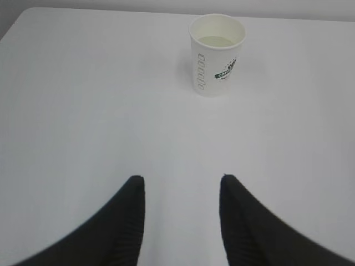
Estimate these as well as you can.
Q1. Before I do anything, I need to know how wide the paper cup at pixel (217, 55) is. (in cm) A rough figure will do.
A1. 7 centimetres

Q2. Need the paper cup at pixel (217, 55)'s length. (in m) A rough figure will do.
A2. 0.13 metres

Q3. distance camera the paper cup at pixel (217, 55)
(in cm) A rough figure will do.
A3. 39 centimetres

